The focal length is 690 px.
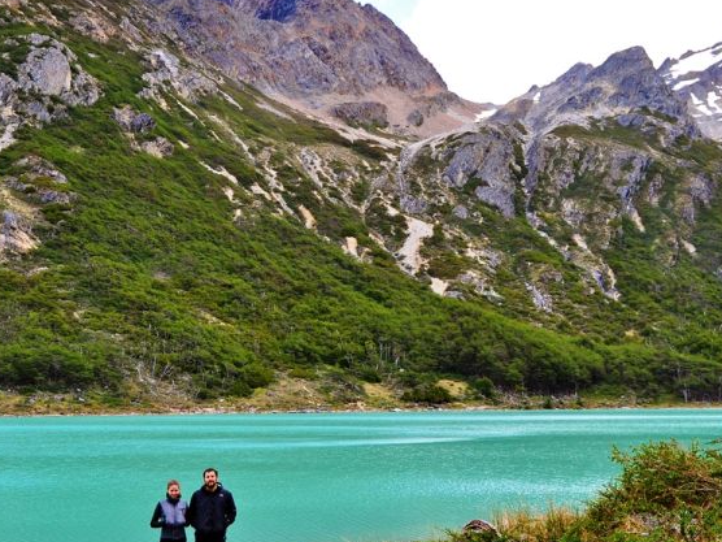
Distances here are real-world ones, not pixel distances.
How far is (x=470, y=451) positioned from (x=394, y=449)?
5.78 m

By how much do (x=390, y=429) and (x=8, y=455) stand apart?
4157cm

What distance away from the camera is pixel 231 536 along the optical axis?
21962mm

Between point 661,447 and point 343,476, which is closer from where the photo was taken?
point 661,447

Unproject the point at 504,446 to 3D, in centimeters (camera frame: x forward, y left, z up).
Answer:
(5496, -1135, -1398)

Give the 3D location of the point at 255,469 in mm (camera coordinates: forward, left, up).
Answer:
(39582, 6171, -11553)

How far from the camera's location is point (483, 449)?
5301 centimetres

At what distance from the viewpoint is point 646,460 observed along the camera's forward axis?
41.4 feet

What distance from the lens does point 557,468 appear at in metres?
40.2

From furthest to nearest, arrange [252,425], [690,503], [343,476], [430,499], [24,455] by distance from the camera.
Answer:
[252,425], [24,455], [343,476], [430,499], [690,503]

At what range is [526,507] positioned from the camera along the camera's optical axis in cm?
1710

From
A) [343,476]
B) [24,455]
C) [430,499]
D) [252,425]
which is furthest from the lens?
[252,425]

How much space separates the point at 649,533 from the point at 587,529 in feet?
6.47

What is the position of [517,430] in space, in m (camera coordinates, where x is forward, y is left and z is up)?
(74.35, -16.74, -17.23)

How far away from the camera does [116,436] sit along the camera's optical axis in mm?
61847

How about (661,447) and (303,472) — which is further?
(303,472)

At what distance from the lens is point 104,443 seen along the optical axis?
54.2 m

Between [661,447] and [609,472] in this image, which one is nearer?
[661,447]

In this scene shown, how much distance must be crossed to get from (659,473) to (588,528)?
1.70 m

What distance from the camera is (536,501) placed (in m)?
27.5

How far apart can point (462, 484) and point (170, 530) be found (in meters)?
23.2

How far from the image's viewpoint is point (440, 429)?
252 ft

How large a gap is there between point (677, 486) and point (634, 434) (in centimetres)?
5883
